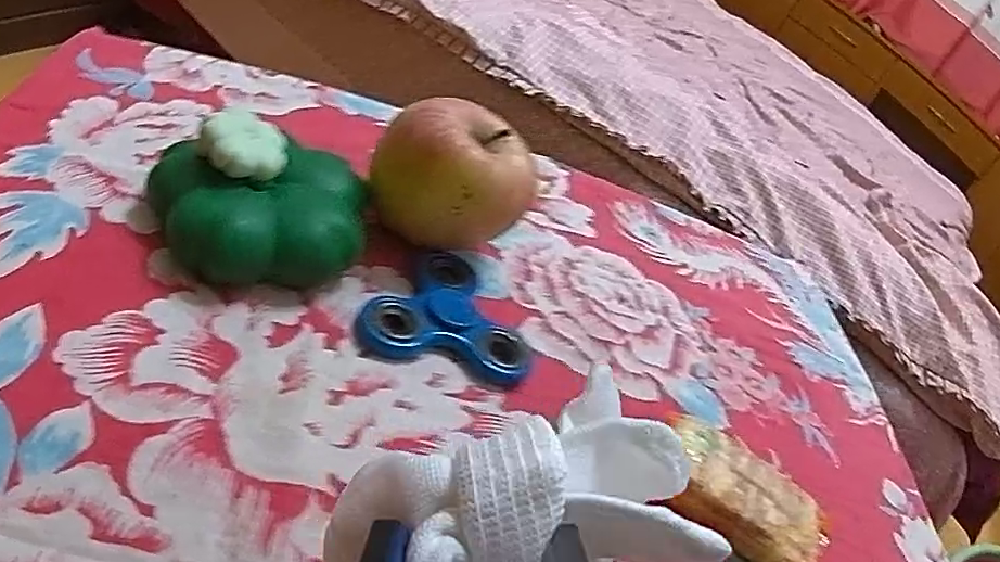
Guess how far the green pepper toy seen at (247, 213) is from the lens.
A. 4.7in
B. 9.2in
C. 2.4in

B.

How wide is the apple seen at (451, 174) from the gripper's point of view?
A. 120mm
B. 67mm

B.

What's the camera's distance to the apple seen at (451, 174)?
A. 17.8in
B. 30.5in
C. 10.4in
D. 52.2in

C.

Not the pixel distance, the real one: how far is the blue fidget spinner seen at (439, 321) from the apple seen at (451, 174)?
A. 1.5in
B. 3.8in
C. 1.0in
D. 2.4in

D.

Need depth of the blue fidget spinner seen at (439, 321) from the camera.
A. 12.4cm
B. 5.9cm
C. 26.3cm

C.

